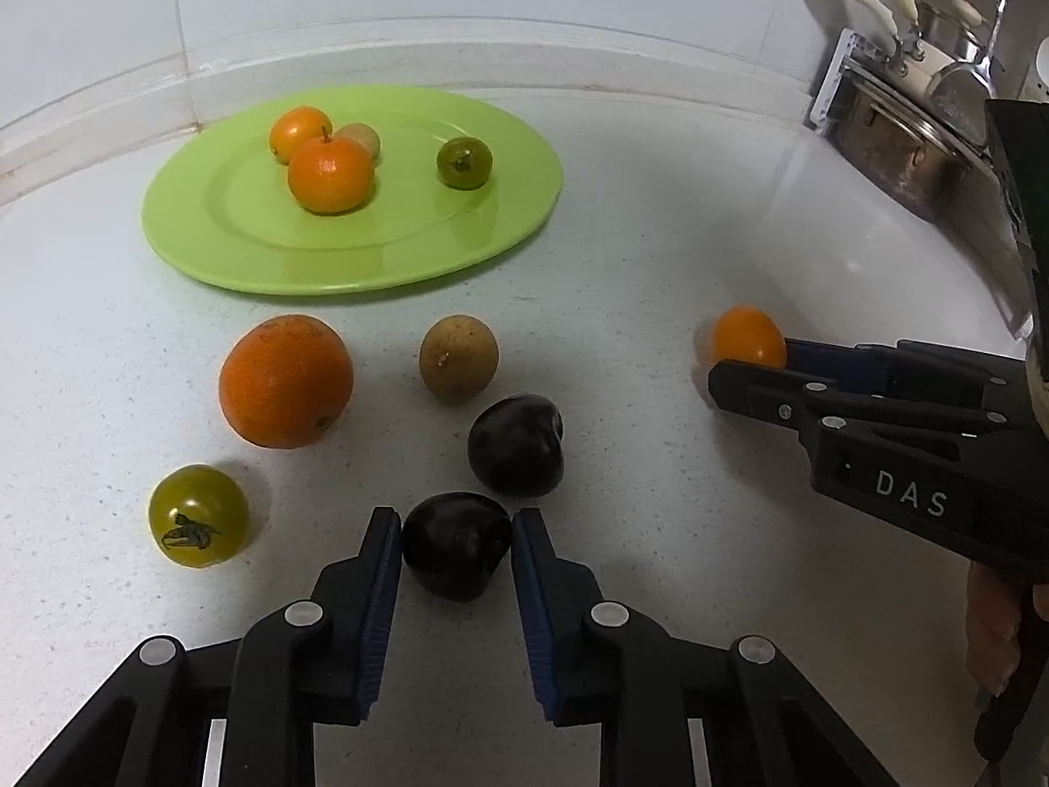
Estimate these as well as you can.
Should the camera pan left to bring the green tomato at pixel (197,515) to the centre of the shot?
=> yes
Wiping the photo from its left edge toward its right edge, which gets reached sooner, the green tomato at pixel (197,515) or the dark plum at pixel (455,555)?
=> the green tomato
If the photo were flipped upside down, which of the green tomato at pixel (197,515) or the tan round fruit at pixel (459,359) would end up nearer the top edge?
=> the green tomato
